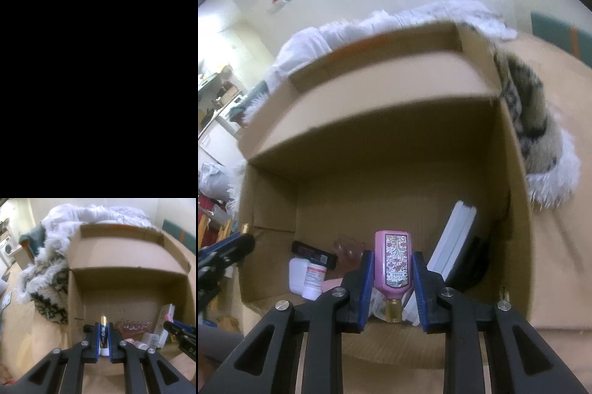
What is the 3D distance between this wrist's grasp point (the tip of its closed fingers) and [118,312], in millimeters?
117

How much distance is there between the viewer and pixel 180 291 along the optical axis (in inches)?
7.30

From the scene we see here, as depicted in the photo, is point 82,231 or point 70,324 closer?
point 70,324

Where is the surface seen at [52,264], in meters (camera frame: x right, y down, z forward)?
(-0.126, -0.087, 0.224)

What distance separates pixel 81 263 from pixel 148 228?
275mm

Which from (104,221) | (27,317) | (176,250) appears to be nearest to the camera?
(176,250)

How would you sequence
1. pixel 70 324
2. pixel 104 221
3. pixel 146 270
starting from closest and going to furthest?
pixel 70 324 < pixel 146 270 < pixel 104 221

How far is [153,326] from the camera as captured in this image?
0.219 metres

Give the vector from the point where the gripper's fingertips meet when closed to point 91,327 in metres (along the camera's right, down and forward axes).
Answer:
(-0.024, 0.036, 0.091)

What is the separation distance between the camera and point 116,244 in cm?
21.1

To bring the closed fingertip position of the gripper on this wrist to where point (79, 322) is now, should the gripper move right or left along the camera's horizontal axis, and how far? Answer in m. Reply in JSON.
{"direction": "left", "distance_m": 0.047}

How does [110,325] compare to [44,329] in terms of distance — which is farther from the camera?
[44,329]

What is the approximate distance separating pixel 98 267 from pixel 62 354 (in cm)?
13.8

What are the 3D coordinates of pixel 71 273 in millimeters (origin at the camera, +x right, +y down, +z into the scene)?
(-48, -40, 156)

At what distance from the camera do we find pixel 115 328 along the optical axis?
22.4 centimetres

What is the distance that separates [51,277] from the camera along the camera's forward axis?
0.217 meters

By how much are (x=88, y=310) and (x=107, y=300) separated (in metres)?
0.058

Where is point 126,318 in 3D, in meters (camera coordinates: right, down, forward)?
(0.076, 0.059, 0.230)

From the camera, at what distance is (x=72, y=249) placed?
0.171m

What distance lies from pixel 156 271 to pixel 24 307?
4.048ft

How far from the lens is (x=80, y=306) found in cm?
20.8

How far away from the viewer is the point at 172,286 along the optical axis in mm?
219

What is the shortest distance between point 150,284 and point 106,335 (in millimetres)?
194

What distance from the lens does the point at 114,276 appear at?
0.600 feet

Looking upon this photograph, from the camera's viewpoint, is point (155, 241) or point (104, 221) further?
point (104, 221)

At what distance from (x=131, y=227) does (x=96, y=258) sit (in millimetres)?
195

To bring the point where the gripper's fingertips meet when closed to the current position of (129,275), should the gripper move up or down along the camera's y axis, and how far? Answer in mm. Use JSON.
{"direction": "up", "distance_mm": 84}
